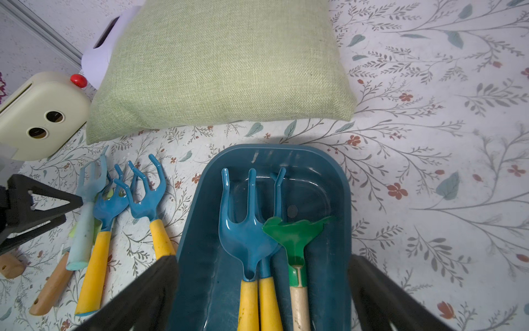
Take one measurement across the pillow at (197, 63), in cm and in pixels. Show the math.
Physical size ~ 33.0 cm
Opposite edges: (106, 72), (338, 51)
Size in the image = sqrt((338 - 106)**2 + (72 - 51)**2) = 233 px
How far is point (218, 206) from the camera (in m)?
0.246
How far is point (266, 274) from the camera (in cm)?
20.2
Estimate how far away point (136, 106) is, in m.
0.264
